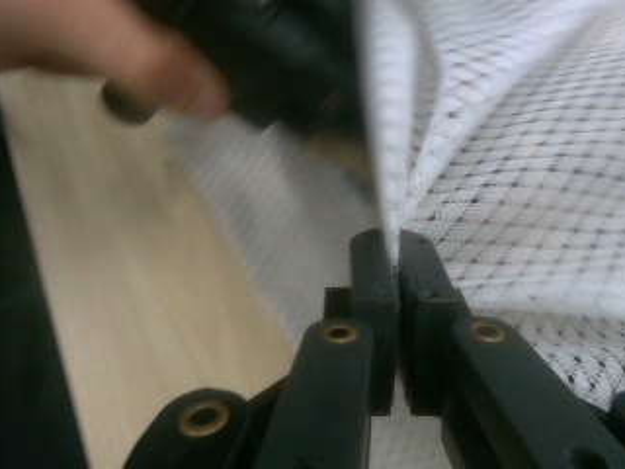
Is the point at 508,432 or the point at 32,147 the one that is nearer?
the point at 508,432

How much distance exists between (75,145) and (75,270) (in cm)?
7.5

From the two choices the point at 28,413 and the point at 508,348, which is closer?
the point at 508,348

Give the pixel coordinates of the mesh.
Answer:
(600,176)

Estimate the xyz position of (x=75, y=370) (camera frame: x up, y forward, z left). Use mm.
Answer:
(-62, 202, 108)

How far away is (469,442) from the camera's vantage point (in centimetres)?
6.4

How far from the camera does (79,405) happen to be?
0.646ft

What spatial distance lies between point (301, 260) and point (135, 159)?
0.116 m

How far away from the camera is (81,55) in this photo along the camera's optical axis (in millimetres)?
126

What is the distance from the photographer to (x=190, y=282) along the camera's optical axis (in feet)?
0.727

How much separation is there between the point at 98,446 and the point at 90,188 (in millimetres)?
130

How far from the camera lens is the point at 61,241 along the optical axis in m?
0.227

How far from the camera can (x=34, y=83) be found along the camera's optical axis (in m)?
0.264

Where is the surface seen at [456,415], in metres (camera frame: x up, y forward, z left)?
(-0.030, 0.069, -0.024)

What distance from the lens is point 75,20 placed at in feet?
0.397

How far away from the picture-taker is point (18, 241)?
0.305 metres

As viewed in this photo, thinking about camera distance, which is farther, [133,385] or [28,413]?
[28,413]

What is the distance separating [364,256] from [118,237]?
0.574 feet
